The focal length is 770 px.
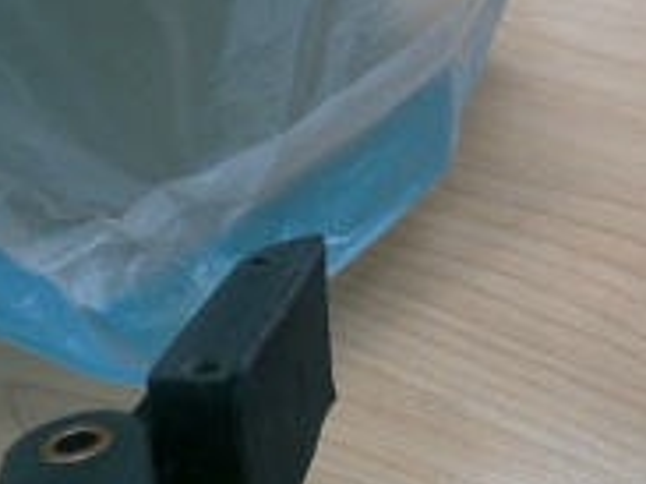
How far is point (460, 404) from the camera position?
0.187 m

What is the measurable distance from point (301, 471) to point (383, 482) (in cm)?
9.4

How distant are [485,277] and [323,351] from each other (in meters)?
0.123

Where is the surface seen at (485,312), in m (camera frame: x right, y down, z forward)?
(0.045, 0.019, 0.206)

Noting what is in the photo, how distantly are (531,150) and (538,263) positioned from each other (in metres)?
0.054

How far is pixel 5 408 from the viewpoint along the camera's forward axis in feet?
0.749

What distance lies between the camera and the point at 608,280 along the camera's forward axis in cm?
20.2

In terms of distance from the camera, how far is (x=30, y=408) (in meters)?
0.226

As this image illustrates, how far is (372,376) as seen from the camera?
201mm

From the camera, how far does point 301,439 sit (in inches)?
3.54

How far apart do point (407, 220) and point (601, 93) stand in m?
0.090

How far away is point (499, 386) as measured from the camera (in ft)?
0.613

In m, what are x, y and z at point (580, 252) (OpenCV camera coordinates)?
(0.074, 0.003, 0.212)

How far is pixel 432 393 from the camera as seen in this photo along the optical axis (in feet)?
0.628

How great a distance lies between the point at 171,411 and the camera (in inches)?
2.84

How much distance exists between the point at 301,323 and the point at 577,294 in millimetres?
131

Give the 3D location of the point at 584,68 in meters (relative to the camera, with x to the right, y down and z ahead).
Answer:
(0.099, -0.066, 0.279)
